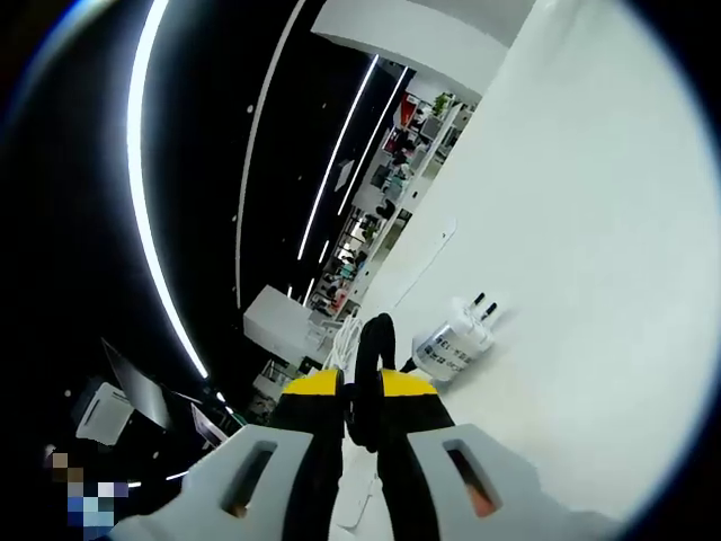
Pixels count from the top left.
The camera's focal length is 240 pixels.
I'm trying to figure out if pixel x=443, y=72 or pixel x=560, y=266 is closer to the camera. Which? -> Pixel x=560, y=266
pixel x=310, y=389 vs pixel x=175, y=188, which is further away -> Pixel x=175, y=188
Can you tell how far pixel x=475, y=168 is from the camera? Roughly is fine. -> ~433 mm
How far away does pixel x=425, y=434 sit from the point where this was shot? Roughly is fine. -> ~56 mm
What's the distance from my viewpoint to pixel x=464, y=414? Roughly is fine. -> ~146 mm
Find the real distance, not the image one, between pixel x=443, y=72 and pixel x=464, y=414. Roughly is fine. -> ~2662 mm
